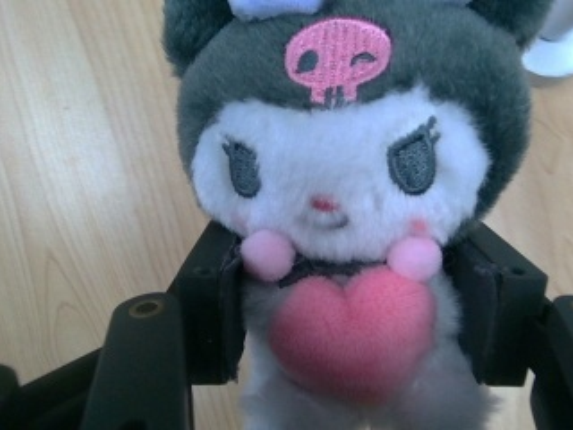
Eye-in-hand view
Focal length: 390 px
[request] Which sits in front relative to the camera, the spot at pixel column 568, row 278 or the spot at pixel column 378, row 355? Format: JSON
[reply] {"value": "spot at pixel column 378, row 355"}
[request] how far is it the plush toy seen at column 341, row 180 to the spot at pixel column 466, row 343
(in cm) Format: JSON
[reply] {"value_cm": 4.3}
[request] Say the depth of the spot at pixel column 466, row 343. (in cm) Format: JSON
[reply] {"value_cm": 7.7}
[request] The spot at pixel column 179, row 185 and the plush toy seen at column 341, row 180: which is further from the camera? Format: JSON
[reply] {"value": "spot at pixel column 179, row 185"}
